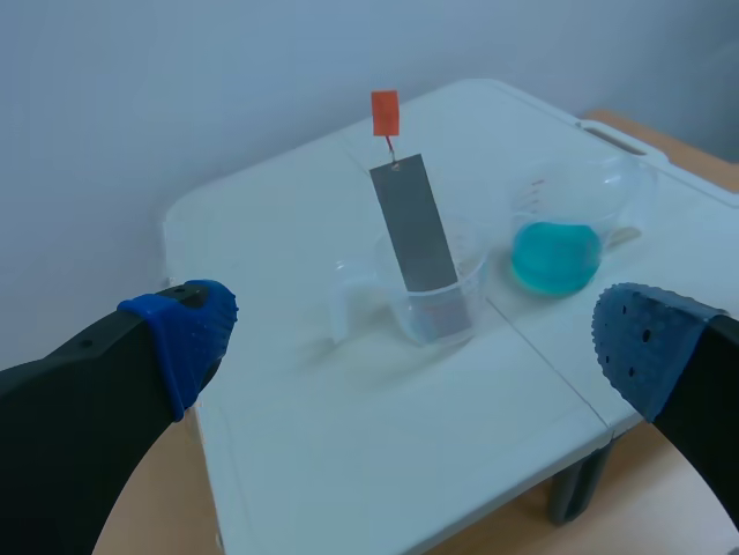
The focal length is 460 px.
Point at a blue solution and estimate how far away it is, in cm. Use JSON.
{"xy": [555, 257], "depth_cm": 38.3}
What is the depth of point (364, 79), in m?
0.744
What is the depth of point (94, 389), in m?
0.072
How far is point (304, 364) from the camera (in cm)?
40.2
